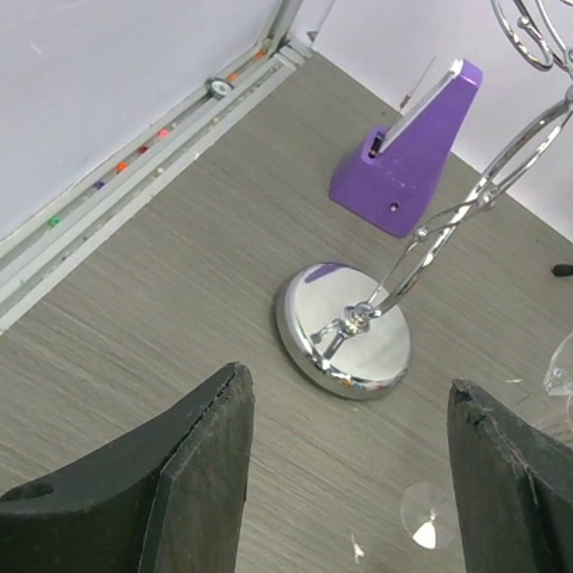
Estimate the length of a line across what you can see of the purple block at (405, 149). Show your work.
Real size ≈ 17.3 cm
Edge pixels: (363, 218), (443, 88)
Size in the image = √((443 - 363)² + (218 - 88)²) = 153 px
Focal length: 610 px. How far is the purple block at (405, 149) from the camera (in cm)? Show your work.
Distance from the camera = focal length · real size / size in the image = 610 · 17.3 / 153 = 69.0 cm
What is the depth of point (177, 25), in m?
0.592
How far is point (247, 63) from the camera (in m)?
0.830
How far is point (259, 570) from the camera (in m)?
0.445
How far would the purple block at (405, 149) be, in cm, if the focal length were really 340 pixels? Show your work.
Distance from the camera = focal length · real size / size in the image = 340 · 17.3 / 153 = 38.4 cm
